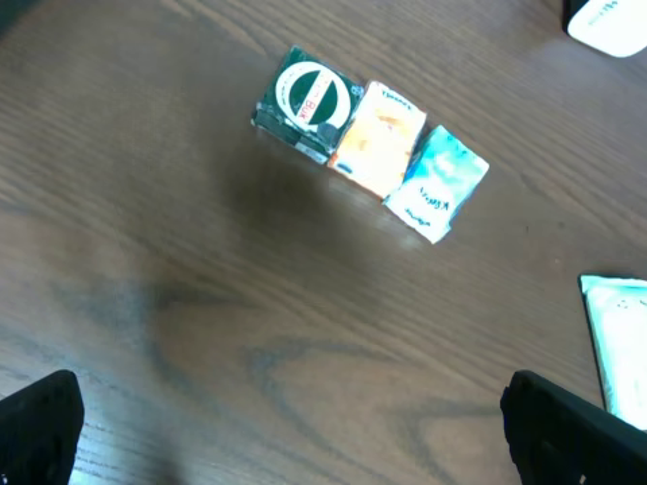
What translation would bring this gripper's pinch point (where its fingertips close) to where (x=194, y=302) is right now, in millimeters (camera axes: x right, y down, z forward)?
(-72, 3, 172)

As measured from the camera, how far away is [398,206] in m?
0.326

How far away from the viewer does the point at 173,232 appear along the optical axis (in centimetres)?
27.2

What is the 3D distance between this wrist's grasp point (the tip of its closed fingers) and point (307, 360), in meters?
0.195

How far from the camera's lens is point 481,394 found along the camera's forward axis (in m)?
0.325

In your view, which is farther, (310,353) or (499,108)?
(499,108)

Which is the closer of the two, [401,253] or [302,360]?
[302,360]

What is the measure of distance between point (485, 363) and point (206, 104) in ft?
0.906

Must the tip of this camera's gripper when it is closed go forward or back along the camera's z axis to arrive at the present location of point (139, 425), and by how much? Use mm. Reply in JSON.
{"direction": "forward", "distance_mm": 145}

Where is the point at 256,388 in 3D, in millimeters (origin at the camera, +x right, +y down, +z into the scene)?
(-42, 91, 269)

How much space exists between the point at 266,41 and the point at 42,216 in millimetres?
204

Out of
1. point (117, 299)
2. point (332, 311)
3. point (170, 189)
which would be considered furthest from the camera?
point (332, 311)

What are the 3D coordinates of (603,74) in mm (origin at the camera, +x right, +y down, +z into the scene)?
(285, -172, 469)

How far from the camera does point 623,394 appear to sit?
0.359 m

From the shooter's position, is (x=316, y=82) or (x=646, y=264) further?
(x=646, y=264)

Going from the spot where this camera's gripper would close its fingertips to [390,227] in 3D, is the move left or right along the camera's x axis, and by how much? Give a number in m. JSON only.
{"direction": "right", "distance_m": 0.057}

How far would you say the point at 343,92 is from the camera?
1.027 feet

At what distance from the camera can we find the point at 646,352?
1.210ft

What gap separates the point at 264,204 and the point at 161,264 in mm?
80

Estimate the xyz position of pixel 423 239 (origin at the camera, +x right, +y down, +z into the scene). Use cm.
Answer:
(7.5, -0.3, 34.0)

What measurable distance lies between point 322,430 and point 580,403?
222mm

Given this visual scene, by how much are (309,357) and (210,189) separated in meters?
0.129

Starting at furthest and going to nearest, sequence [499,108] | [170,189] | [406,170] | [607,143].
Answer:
[607,143]
[499,108]
[406,170]
[170,189]

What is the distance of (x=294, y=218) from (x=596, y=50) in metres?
0.394

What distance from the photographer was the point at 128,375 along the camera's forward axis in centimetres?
24.4

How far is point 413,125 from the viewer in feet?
1.063

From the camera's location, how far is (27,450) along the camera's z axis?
0.076m
